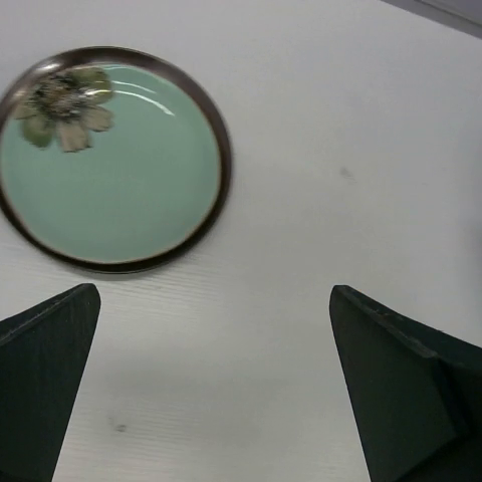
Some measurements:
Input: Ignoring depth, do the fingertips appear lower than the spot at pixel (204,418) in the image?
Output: No.
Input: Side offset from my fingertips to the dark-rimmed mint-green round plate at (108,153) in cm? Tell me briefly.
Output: 11.0 centimetres left or so.
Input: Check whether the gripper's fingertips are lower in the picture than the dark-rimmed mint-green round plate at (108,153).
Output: Yes.
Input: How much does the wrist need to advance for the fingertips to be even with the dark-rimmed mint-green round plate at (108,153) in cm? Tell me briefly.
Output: 22.5 centimetres.
